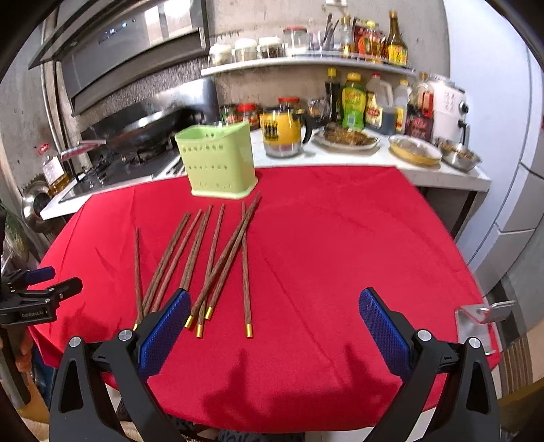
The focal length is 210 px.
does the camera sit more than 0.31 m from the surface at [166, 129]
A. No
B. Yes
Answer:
B.
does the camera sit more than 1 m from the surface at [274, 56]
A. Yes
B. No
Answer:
B.
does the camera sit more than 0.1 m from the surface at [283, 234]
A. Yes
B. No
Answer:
A.
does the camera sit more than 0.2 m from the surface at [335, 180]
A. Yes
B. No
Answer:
A.
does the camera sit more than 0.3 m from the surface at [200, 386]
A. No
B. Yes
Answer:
A.
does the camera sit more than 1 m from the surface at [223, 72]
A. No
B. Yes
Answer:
A.
